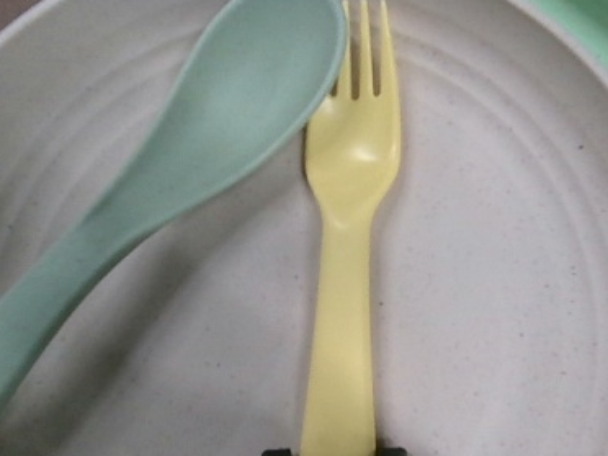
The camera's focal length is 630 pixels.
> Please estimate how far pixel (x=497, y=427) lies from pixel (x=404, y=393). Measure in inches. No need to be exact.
approx. 1 inch
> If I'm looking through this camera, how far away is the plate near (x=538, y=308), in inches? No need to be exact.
approx. 6 inches
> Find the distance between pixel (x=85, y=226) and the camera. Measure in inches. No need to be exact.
approx. 7 inches
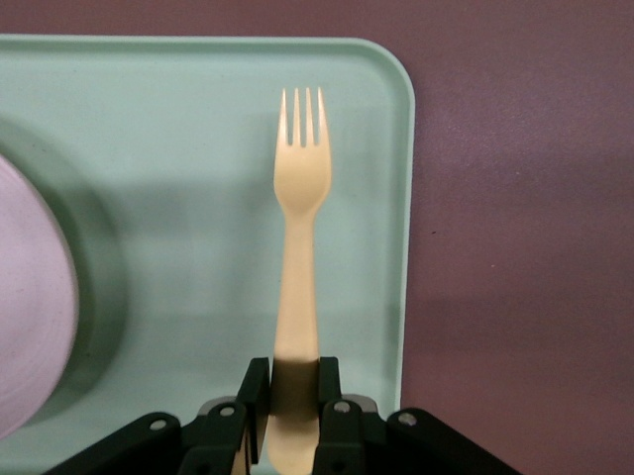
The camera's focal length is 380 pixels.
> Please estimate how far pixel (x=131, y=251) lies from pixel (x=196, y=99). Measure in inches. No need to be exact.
approx. 4 inches
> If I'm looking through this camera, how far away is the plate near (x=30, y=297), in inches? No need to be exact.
approx. 9 inches
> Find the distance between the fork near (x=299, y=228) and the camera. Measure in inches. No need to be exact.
approx. 6 inches
